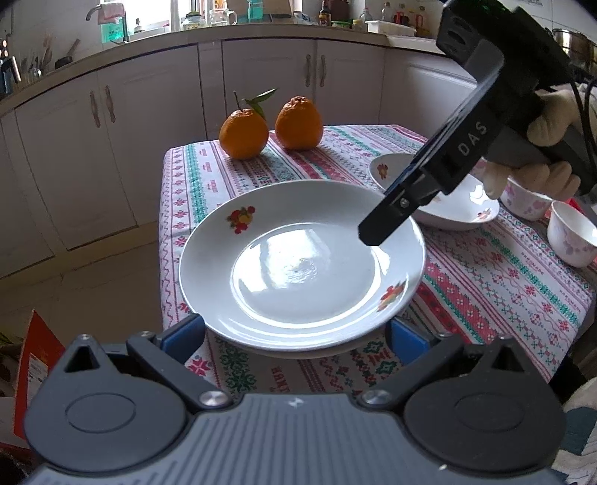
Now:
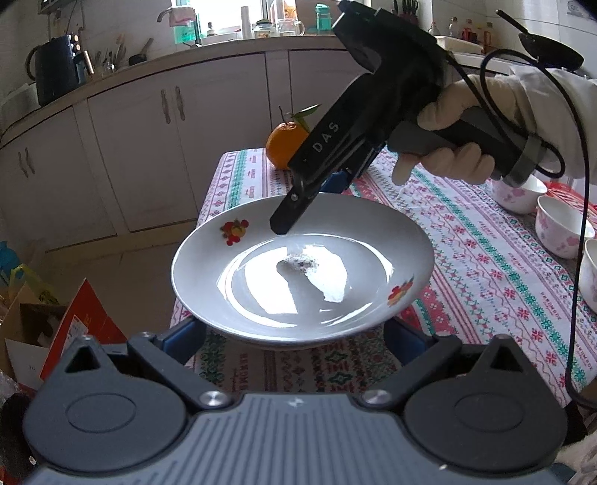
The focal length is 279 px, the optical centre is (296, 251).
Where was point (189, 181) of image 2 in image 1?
[123, 187]
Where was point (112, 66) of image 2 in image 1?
[39, 72]
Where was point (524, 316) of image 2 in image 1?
[514, 275]
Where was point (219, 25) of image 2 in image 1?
[147, 21]
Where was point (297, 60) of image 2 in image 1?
[229, 50]
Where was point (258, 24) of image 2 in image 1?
[187, 17]
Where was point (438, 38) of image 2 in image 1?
[373, 23]
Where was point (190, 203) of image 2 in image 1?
[125, 210]
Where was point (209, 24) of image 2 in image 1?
[137, 20]
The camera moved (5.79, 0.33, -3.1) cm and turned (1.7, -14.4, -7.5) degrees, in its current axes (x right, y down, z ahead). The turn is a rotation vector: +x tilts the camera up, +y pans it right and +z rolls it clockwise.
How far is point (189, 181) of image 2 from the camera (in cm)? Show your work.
In image 1: (123, 187)
Lens distortion: too large to triangulate
Estimated depth ≈ 108.3 cm
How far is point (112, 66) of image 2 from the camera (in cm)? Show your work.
In image 1: (39, 72)
Lens distortion: too large to triangulate
Estimated depth ≈ 86.5 cm
